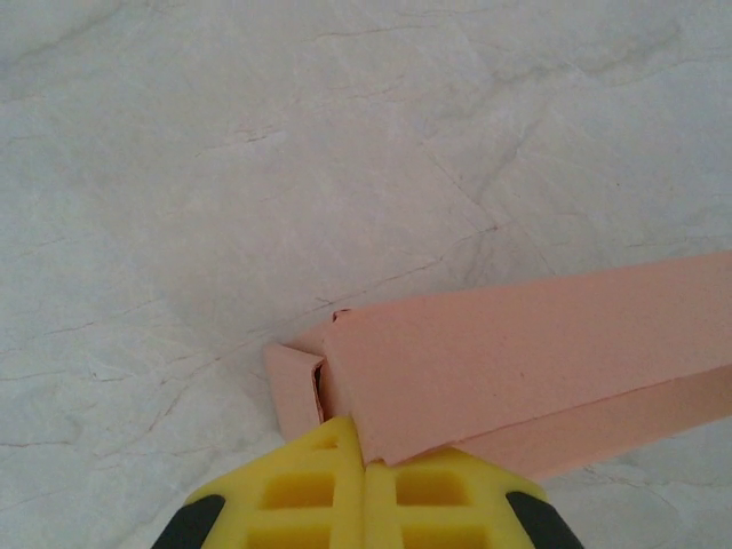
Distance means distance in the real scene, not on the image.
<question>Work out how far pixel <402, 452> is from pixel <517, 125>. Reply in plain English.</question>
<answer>As the crow flies, pixel <402, 452> to pixel <517, 125> is 21.8 centimeters.</answer>
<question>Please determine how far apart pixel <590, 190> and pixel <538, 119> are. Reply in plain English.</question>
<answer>Pixel <538, 119> lies at a distance from pixel <590, 190> of about 5.1 centimeters.</answer>
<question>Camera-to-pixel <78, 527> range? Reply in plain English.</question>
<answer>Pixel <78, 527> lies at roughly 16.6 centimeters from the camera.</answer>
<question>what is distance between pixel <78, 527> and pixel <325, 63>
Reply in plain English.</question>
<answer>A string stretched from pixel <78, 527> to pixel <325, 63> would measure 21.9 centimeters.</answer>
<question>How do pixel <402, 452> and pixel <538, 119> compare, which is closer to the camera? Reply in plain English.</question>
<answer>Looking at pixel <402, 452> and pixel <538, 119>, the camera sits closer to pixel <402, 452>.</answer>
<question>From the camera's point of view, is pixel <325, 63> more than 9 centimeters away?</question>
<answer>Yes</answer>
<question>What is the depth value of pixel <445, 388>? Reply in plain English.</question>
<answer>From the viewpoint of this photo, pixel <445, 388> is 7.9 centimeters away.</answer>
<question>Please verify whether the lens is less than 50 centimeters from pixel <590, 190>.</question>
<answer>Yes</answer>
